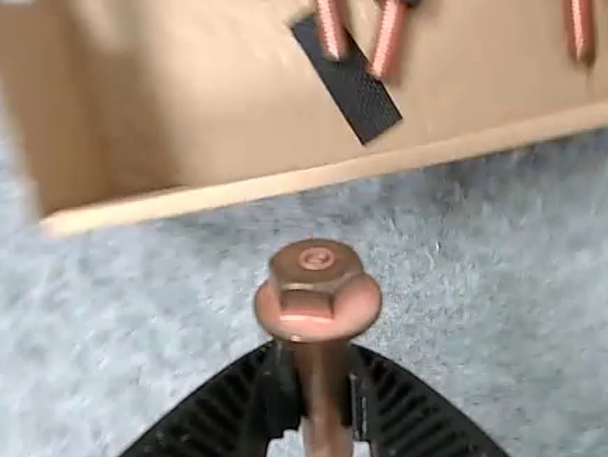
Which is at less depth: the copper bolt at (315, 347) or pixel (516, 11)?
copper bolt at (315, 347)
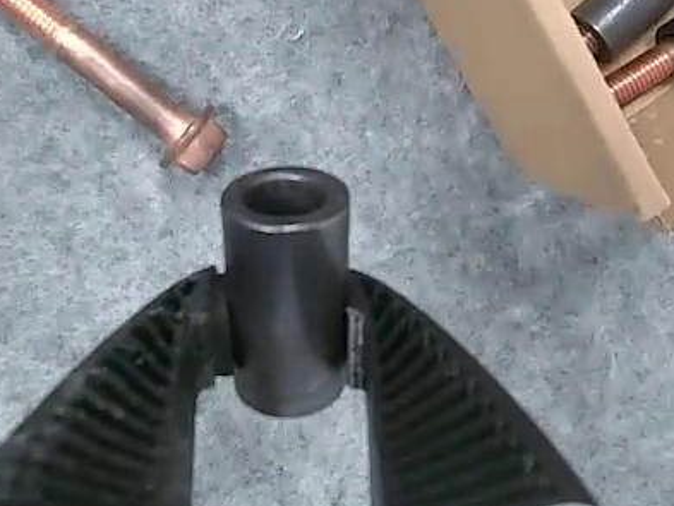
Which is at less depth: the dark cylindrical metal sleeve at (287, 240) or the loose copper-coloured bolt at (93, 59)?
dark cylindrical metal sleeve
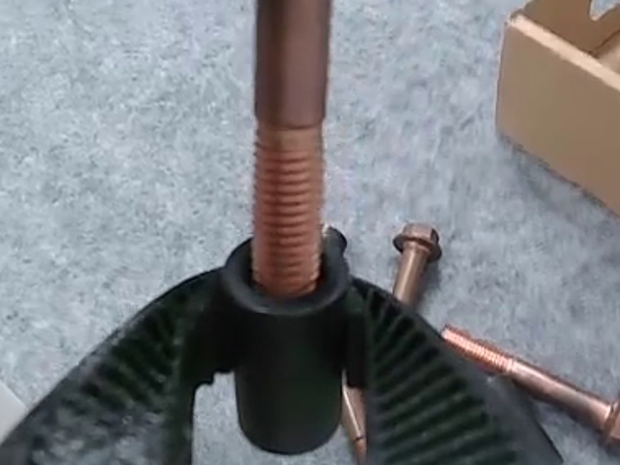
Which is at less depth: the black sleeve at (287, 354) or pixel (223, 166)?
black sleeve at (287, 354)
